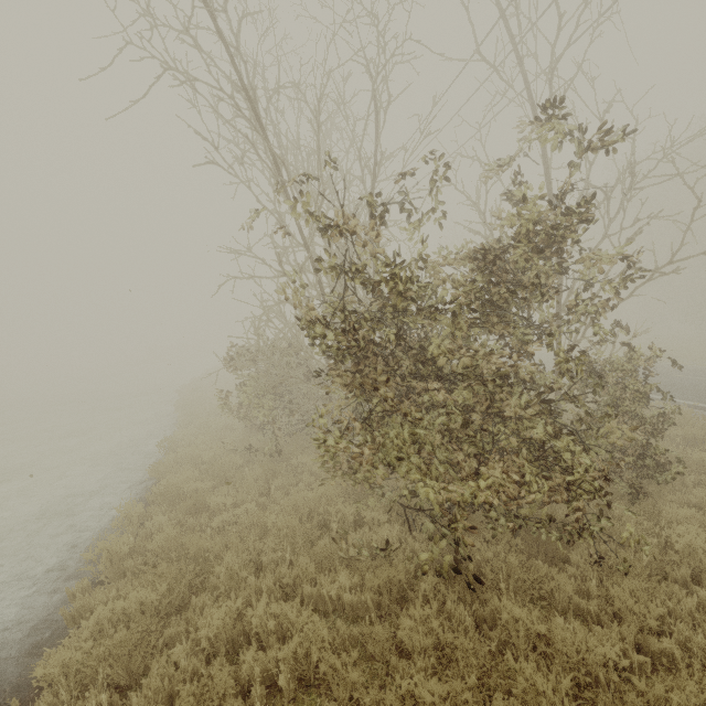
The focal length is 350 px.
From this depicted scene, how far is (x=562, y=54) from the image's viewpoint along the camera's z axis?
284 inches

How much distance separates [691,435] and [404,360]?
335 inches

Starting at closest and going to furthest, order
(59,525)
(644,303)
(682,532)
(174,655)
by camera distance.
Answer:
(174,655) < (682,532) < (59,525) < (644,303)

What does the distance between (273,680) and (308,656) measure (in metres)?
0.44

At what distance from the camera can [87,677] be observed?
151 inches

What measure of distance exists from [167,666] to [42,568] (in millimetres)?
4634

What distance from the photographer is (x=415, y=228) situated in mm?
4207

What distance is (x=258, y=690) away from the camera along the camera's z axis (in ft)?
11.3

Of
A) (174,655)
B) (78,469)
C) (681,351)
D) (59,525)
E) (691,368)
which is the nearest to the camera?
(174,655)

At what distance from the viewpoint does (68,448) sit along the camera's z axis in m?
14.8

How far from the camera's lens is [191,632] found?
443cm

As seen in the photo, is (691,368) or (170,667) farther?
(691,368)

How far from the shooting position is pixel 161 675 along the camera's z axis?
12.8ft

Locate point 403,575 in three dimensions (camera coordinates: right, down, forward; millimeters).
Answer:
(662, 2932, 4656)

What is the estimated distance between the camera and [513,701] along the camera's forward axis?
324 centimetres

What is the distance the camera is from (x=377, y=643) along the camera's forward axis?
4.00 m

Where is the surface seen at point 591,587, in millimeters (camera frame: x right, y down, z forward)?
(3023, 2968, 4469)

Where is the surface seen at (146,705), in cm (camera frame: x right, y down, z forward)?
(-191, 326, 326)

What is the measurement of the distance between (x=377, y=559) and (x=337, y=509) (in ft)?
4.40

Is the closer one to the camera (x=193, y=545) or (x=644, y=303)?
(x=193, y=545)

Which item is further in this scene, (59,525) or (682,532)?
(59,525)
